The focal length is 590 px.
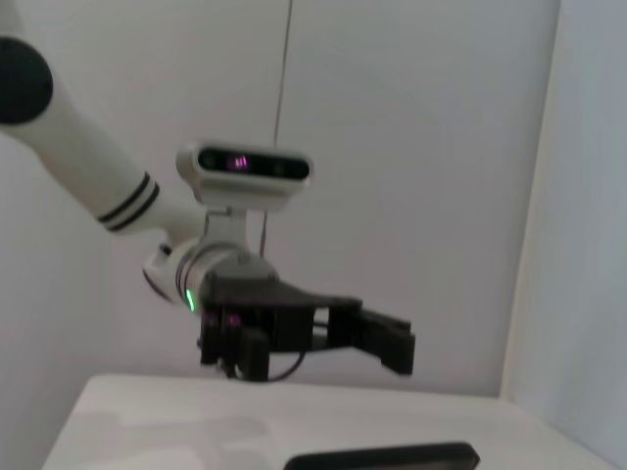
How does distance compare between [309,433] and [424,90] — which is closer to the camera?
[309,433]

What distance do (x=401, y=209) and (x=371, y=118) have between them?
0.406 feet

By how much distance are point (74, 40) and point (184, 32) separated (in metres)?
0.120

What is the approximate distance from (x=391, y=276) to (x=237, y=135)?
0.272 meters

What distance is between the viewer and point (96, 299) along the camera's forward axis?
0.698 m

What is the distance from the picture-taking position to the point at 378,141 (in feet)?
2.514

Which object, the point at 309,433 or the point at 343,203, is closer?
the point at 309,433

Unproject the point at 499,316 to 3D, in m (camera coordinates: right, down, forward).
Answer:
(0.251, 0.112, 0.836)

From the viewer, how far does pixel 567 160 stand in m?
0.761

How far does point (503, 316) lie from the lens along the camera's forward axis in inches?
32.96

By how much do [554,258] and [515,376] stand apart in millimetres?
176

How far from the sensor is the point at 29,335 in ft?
2.244

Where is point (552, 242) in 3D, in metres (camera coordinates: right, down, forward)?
(0.301, 0.007, 0.775)

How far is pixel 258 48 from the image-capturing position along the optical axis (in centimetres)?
71.6

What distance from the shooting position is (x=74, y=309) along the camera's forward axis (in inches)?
27.31

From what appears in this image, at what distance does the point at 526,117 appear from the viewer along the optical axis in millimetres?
814

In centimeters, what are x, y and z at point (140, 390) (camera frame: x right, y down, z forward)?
(-20.1, 17.2, 66.9)

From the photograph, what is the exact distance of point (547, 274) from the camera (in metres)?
0.777

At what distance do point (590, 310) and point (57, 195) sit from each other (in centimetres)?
62.6

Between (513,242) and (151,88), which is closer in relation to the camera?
(151,88)
